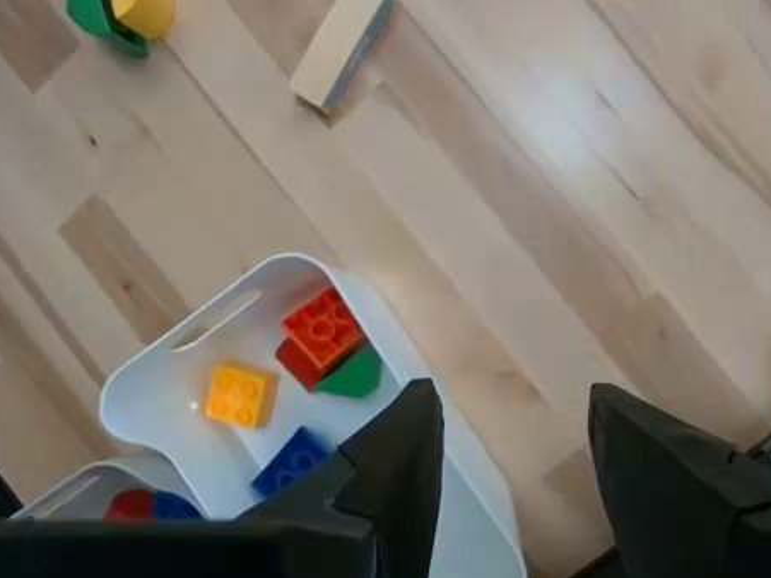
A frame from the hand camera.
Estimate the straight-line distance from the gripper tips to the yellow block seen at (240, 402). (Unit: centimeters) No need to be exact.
about 26 cm

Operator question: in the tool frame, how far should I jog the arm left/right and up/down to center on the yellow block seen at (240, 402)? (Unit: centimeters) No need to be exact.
left by 14 cm and down by 11 cm

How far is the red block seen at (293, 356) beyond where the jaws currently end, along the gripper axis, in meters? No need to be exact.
about 0.19 m

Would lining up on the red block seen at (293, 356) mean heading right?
no

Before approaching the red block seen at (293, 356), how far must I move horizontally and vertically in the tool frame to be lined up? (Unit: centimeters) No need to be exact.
left by 11 cm and down by 8 cm

